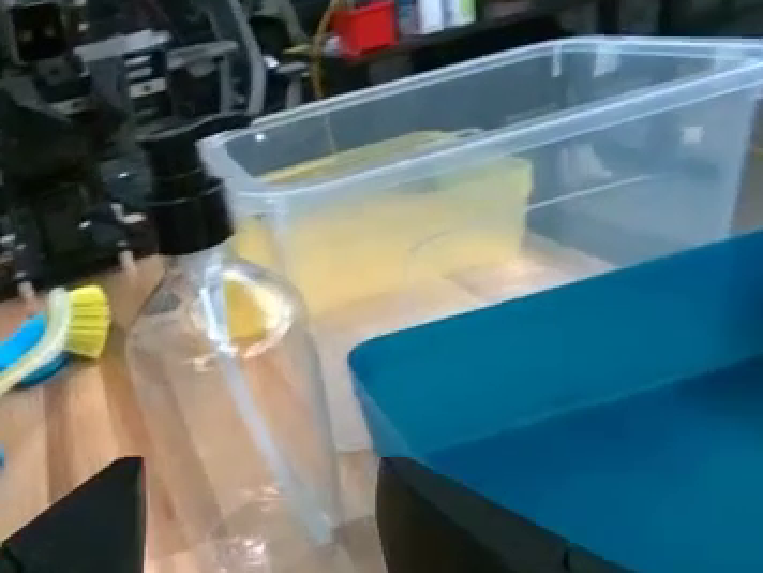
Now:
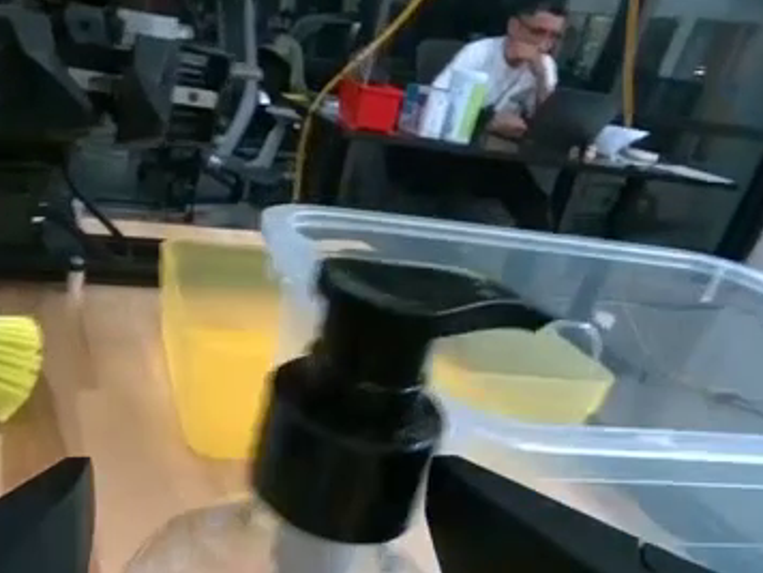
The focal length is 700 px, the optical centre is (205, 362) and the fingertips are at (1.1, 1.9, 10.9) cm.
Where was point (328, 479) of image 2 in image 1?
[181, 223]
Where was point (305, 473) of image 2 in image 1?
[172, 225]
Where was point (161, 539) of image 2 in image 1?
[145, 307]
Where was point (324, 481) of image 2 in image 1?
[180, 226]
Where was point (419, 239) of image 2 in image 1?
[332, 113]
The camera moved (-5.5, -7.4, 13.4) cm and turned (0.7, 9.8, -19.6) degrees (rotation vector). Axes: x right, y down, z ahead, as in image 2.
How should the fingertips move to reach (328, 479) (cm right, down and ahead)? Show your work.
In image 1: (181, 223)
Lens distortion: small
With the camera's turn undone = (181, 223) rotated by (-0.7, -9.8, 19.6) degrees = (110, 209)
Shift in y = 209 − 479 = -270 px
Pixels from centre = 209 − 362 = -153 px
Depth = (focal length × move down − pixels from centre × move ahead) / shift = (700 × (-7.4) − (-153) × 13.4) / (-270) = (-5180 − (-2050.2)) / (-270) = -3129.8 / (-270) = 11.6 cm
Right of the camera = (x − centre x) × depth / focal length = (328 − 205) × 11.6 / 700 = 2.0 cm
Down from the camera = (y − centre y) × depth / focal length = (479 − 362) × 11.6 / 700 = 1.9 cm
From the fingertips = (right, down, depth) − fingertips = (2.0, 1.9, 11.6) − (1.1, 1.9, 10.9) = (0.9, 0.0, 0.7) cm
Between the fingers? maybe
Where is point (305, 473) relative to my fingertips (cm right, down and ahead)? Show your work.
In image 1: (172, 225)
Lens distortion: small
With the camera's turn undone = (172, 225) rotated by (-0.7, -9.8, 19.6) degrees = (100, 208)
Shift in y = 208 − 473 = -265 px
Pixels from centre = 208 − 362 = -154 px
Depth = (focal length × move down − pixels from centre × move ahead) / shift = (700 × (-7.4) − (-154) × 13.4) / (-265) = (-5180 − (-2063.6)) / (-265) = -3116.4 / (-265) = 11.8 cm
Right of the camera = (x − centre x) × depth / focal length = (305 − 205) × 11.8 / 700 = 1.7 cm
Down from the camera = (y − centre y) × depth / focal length = (473 − 362) × 11.8 / 700 = 1.9 cm
From the fingertips = (right, down, depth) − fingertips = (1.7, 1.9, 11.8) − (1.1, 1.9, 10.9) = (0.6, 0.0, 0.9) cm
Between the fingers? maybe
